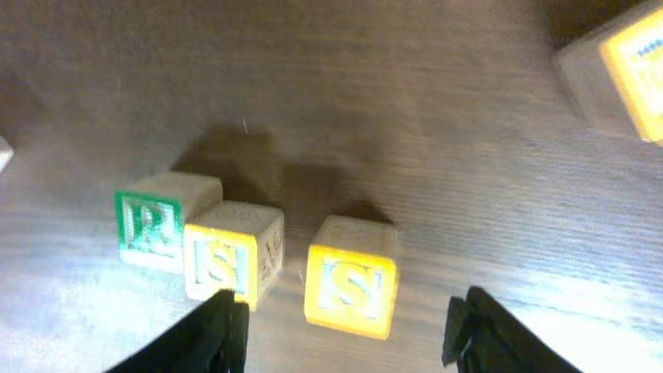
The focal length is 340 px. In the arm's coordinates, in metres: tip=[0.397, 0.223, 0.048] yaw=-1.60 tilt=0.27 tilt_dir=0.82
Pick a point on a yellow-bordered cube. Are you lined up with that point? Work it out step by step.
Yellow-bordered cube: pixel (350, 269)
Going straight down, the gripper lands at: (343, 265)
Gap right in the picture ≈ 0.002 m
Gap up in the picture ≈ -0.001 m
Picture right, in the arm's axes = (cos(yaw), sin(yaw)) = (cos(-1.60), sin(-1.60)) = (-0.029, -1.000)
Picture up, in the arm's axes = (-sin(yaw), cos(yaw)) = (1.000, -0.029)
Move = gap right * picture right + gap up * picture up = 0.002 * (-0.029, -1.000) + (-0.001) * (1.000, -0.029) = (-0.001, -0.002) m
Goal = tip + move = (0.397, 0.223) + (-0.001, -0.002) = (0.396, 0.221) m
Length of the move = sqrt((-0.001)^2 + (-0.002)^2) = 0.002 m
Lined up (within 0.02 m)? 0.002 < 0.02, so yes
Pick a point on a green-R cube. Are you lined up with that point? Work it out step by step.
Green-R cube: pixel (173, 196)
Going straight down, the gripper lands at: (343, 265)
Gap right in the picture ≈ -0.068 m
Gap up in the picture ≈ 0.021 m
Picture right, in the arm's axes = (cos(yaw), sin(yaw)) = (cos(-1.60), sin(-1.60)) = (-0.029, -1.000)
Picture up, in the arm's axes = (-sin(yaw), cos(yaw)) = (1.000, -0.029)
Move = gap right * picture right + gap up * picture up = -0.068 * (-0.029, -1.000) + 0.021 * (1.000, -0.029) = (0.023, 0.067) m
Goal = tip + move = (0.397, 0.223) + (0.023, 0.067) = (0.420, 0.290) m
Length of the move = sqrt(0.023^2 + 0.067^2) = 0.071 m
Lined up (within 0.02 m)? 0.071 >= 0.02, so no
